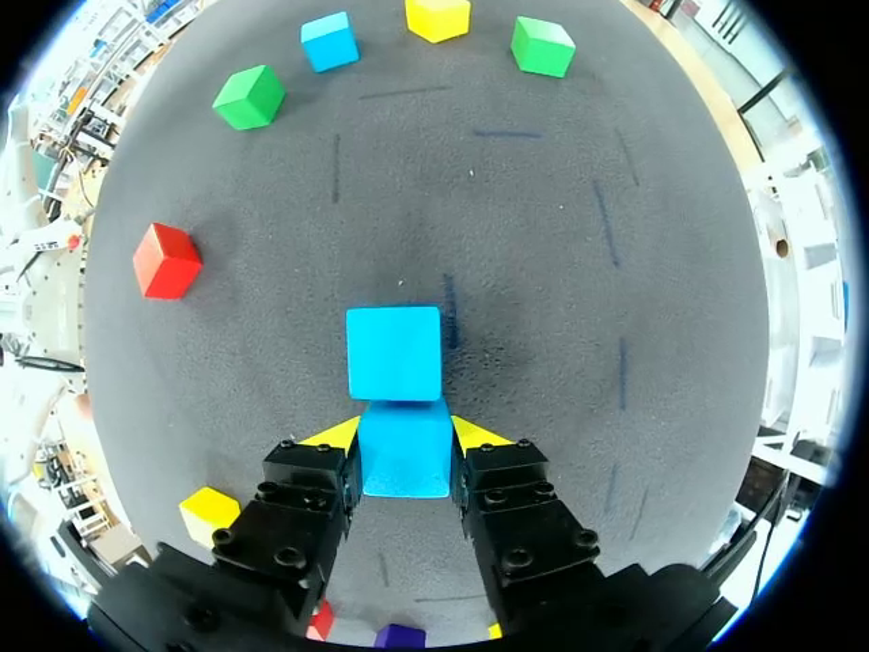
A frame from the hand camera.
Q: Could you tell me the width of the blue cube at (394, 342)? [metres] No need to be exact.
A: 0.03 metres or so.
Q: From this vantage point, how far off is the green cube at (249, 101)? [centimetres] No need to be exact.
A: 10 centimetres.
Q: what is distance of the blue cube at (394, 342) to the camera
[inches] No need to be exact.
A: Close to 4 inches.
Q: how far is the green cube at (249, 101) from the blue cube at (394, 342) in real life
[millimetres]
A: Close to 153 millimetres.
